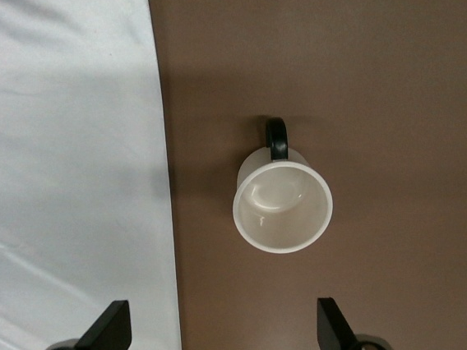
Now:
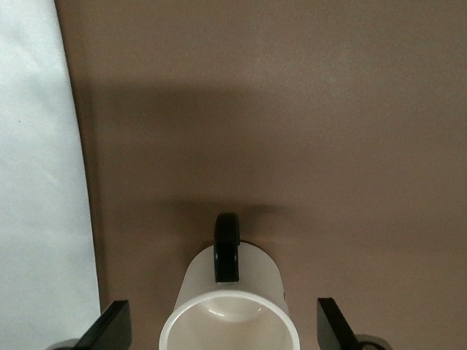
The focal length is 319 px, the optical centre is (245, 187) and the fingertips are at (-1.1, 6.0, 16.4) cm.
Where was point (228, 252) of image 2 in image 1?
[280, 138]
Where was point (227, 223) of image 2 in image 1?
[277, 123]
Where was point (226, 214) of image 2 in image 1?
[274, 118]
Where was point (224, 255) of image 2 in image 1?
[278, 139]
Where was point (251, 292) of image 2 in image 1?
[299, 163]
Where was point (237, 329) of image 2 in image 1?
[279, 215]
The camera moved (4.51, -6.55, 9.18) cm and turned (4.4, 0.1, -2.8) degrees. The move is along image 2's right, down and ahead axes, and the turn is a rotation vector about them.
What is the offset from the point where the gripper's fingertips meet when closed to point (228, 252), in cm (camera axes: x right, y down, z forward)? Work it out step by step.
In image 1: (280, 138)
Lens distortion: small
Corrected for the turn = (280, 138) rotated by (-4.4, -0.1, 2.8) degrees = (281, 165)
Shift in y = 165 - 252 = -87 px
Pixels from centre = 165 - 187 = -22 px
Depth = (focal length · move down - pixels from centre · move ahead) / shift = (319 · (-6.55) - (-22) · 9.18) / (-87) = (-2089.45 - (-201.96)) / (-87) = -1887.49 / (-87) = 21.7 cm
Right of the camera = (x - centre x) · depth / focal length = (228 - 245) · 21.7 / 319 = -1.2 cm
Down from the camera = (y - centre y) · depth / focal length = (252 - 187) · 21.7 / 319 = 4.4 cm
Offset = (right, down, depth) - fingertips = (-1.2, 4.4, 21.7) - (-1.1, 6.0, 16.4) = (-0.1, -1.6, 5.3) cm
Would the fingertips close on that exact spot? no
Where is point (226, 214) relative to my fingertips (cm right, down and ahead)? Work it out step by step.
In image 1: (274, 118)
Lens distortion: small
Corrected for the turn = (274, 118) rotated by (-4.4, -0.1, 2.8) degrees = (276, 145)
Shift in y = 145 - 214 = -69 px
Pixels from centre = 145 - 187 = -42 px
Depth = (focal length · move down - pixels from centre · move ahead) / shift = (319 · (-6.55) - (-42) · 9.18) / (-69) = (-2089.45 - (-385.56)) / (-69) = -1703.89 / (-69) = 24.7 cm
Right of the camera = (x - centre x) · depth / focal length = (226 - 245) · 24.7 / 319 = -1.5 cm
Down from the camera = (y - centre y) · depth / focal length = (214 - 187) · 24.7 / 319 = 2.1 cm
Offset = (right, down, depth) - fingertips = (-1.5, 2.1, 24.7) - (-1.1, 6.0, 16.4) = (-0.4, -3.9, 8.3) cm
Would the fingertips close on that exact spot? no
